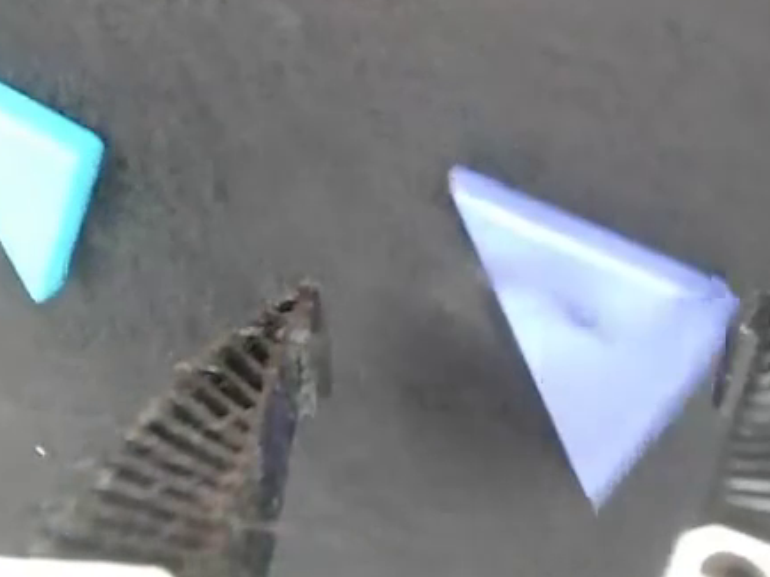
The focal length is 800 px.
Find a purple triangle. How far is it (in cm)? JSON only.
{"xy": [600, 329], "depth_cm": 13.4}
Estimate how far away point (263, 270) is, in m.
0.153
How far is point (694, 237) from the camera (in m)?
0.128
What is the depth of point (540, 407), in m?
0.153
